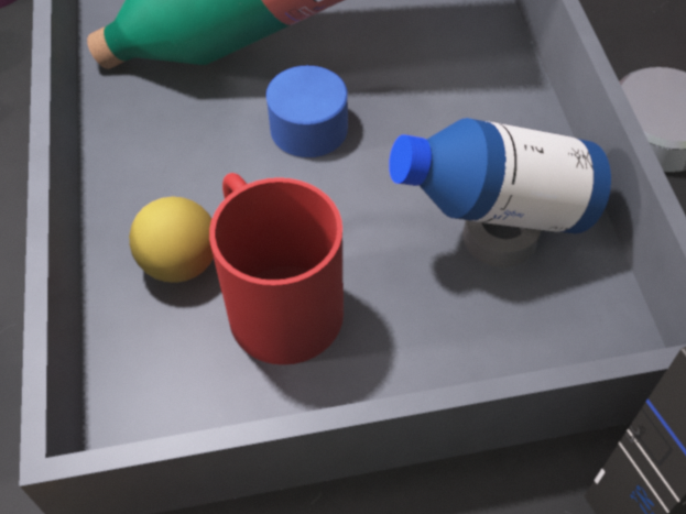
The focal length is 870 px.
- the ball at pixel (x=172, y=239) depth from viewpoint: 55.7 cm
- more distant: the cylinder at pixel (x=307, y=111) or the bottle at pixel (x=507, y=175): the cylinder
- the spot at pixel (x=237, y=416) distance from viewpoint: 54.4 cm
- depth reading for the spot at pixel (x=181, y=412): 54.6 cm
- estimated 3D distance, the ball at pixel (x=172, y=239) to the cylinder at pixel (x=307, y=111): 14.7 cm
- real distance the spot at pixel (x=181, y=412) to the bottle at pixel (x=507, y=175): 24.7 cm
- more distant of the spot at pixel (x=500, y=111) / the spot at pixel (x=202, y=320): the spot at pixel (x=500, y=111)
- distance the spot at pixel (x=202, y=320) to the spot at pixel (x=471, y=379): 18.1 cm
